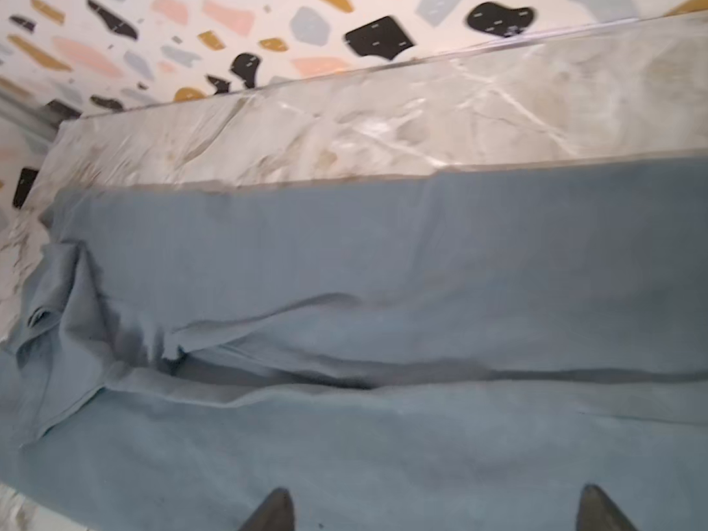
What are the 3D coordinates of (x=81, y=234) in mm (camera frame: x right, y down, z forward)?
(-264, -29, 496)

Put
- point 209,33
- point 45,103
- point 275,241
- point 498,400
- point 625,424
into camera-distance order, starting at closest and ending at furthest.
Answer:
point 625,424
point 498,400
point 275,241
point 209,33
point 45,103

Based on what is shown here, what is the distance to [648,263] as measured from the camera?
0.184 metres

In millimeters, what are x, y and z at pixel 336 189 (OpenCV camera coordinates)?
(-10, -50, 317)

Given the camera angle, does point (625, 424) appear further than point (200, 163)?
No

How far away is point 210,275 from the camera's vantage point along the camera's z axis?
1.190ft

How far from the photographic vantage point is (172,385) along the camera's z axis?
0.337m

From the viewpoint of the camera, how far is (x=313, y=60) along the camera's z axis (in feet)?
1.290

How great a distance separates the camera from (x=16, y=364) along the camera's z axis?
479 mm

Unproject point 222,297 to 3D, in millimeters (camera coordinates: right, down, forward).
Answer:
(-92, 22, 346)

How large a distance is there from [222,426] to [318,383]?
7.5cm

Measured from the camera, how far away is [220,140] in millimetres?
422

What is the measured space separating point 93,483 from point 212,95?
1.134 ft

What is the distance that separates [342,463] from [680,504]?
0.530ft

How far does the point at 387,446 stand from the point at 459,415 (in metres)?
0.043

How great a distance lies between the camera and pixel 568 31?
27.0cm

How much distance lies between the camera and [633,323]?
0.180 metres

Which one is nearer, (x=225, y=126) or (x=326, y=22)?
(x=326, y=22)

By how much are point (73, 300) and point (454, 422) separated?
37.1cm

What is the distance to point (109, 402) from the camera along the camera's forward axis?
1.244ft

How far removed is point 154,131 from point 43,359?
22.5 centimetres

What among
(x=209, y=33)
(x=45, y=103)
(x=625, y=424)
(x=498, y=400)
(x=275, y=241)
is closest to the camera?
(x=625, y=424)

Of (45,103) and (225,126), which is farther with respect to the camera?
(45,103)
